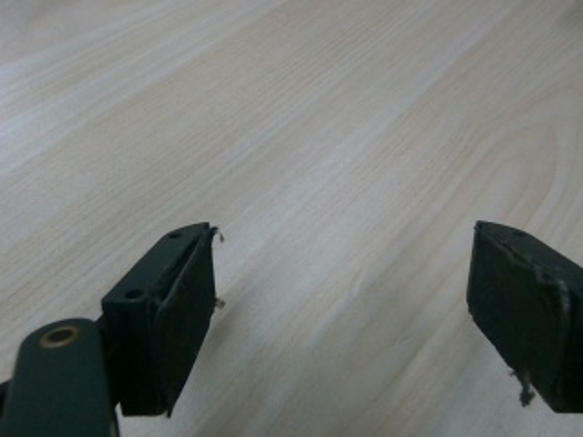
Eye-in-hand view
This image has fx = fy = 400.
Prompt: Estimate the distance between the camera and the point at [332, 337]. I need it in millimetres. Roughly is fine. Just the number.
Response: 111

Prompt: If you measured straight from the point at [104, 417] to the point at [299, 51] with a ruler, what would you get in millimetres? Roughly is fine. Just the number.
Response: 156

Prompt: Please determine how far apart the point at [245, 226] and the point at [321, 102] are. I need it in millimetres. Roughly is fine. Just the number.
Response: 62

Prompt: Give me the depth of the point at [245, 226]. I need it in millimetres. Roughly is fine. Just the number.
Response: 128

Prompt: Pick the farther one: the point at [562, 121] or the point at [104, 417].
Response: point at [562, 121]

